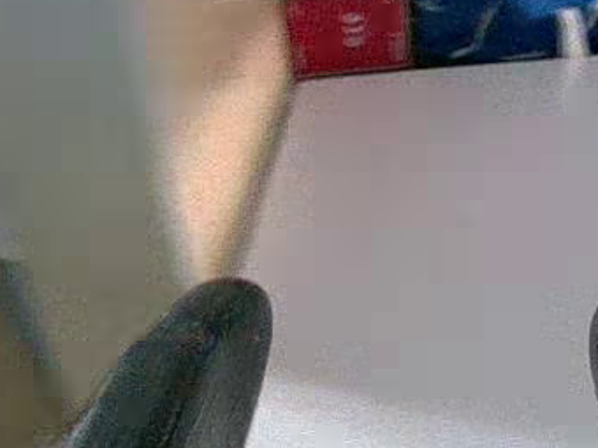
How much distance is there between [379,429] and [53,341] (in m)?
0.20

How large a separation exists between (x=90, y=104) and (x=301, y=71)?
0.58 metres

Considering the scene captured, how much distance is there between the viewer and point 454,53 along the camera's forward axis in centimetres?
89.9

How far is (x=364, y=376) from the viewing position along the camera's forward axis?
0.33 metres

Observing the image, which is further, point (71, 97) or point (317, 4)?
point (317, 4)

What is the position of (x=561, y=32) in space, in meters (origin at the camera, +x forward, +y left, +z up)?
(0.822, -0.308, 0.225)

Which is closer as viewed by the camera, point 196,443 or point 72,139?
point 196,443

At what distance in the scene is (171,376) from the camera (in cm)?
7.2

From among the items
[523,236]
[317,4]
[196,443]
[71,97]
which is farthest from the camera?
[317,4]

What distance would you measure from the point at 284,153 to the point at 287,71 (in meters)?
0.23

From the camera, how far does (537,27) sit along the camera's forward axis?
0.82m

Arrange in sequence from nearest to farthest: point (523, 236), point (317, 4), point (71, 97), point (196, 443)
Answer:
point (196, 443) → point (71, 97) → point (523, 236) → point (317, 4)

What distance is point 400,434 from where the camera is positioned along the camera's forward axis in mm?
287

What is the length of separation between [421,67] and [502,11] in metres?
0.14

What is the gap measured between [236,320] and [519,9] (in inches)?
32.35

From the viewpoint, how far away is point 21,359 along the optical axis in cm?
41.2

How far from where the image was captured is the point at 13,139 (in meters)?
0.35

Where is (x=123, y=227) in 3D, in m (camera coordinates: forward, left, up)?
(0.370, 0.087, -0.002)

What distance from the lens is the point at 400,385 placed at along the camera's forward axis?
1.035 ft

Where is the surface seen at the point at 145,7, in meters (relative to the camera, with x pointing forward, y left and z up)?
(0.328, 0.067, 0.095)

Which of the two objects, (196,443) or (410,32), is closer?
(196,443)

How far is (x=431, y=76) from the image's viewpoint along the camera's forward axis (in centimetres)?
81.1

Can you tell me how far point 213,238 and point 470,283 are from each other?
143 mm
